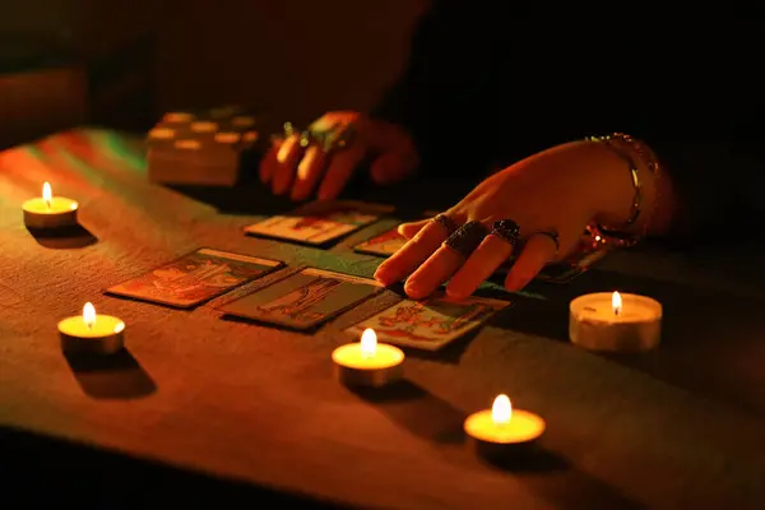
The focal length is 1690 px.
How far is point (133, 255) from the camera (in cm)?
106.4
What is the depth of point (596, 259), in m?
1.058
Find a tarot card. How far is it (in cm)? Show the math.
Pixel: (195, 278)
Endpoints: (106, 292), (282, 263)
Size in pixels = √((282 − 106)² + (292 − 263)²) = 178 px
Actual size ≈ 10.6 cm
Depth = focal length × actual size / size in pixels = 1690 × 10.6 / 178 = 100.6 cm
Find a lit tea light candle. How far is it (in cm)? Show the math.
Pixel: (615, 321)
Endpoints: (569, 320), (661, 324)
Size in pixels = √((661 − 569)² + (324 − 320)²) = 92 px
Actual size ≈ 4.9 cm
Depth = focal length × actual size / size in pixels = 1690 × 4.9 / 92 = 90.0 cm
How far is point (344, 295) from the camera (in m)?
0.978
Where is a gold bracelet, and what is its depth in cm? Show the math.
Pixel: (636, 185)
Endpoints: (625, 244), (630, 137)
Size in pixels = √((630 − 625)² + (244 − 137)²) = 107 px
Actual size ≈ 6.9 cm
Depth = focal length × actual size / size in pixels = 1690 × 6.9 / 107 = 109.0 cm
